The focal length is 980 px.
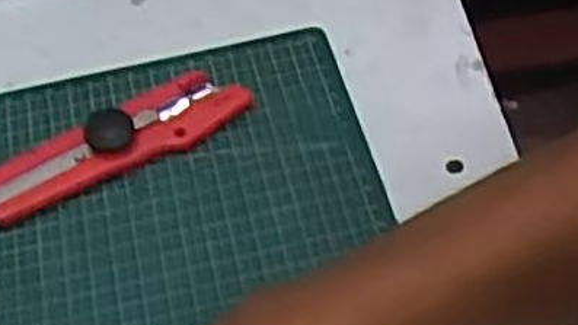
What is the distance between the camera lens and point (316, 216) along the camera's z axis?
1.385 ft

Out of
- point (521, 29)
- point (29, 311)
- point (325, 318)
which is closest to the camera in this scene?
point (325, 318)

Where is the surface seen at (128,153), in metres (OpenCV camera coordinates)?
(-0.072, -0.004, 0.447)

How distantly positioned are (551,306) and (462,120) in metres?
0.135

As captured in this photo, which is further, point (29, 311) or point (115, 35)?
point (115, 35)

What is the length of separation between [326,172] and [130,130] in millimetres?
91

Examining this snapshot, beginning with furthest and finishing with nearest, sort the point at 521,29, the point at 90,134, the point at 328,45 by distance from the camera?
the point at 521,29 → the point at 328,45 → the point at 90,134

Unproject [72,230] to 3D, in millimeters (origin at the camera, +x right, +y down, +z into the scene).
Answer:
(-94, 30, 430)

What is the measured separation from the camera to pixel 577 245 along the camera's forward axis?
32.9 cm

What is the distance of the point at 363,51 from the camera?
0.487 m

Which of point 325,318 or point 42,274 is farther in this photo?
point 42,274

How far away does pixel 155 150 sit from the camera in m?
0.448

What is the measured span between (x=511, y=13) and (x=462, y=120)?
21.57 inches

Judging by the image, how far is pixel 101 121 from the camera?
1.466 feet

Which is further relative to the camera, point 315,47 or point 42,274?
point 315,47

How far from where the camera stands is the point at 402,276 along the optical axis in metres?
0.307

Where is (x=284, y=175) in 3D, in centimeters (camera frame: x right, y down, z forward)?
(-0.2, 0.6, 43.7)

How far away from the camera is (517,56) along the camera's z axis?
3.370 feet

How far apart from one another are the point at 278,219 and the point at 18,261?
11.2 centimetres

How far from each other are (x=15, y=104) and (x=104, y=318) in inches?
5.52

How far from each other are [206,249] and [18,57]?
18.0 cm

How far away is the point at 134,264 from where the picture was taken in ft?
1.357

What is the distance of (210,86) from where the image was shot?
1.523 feet
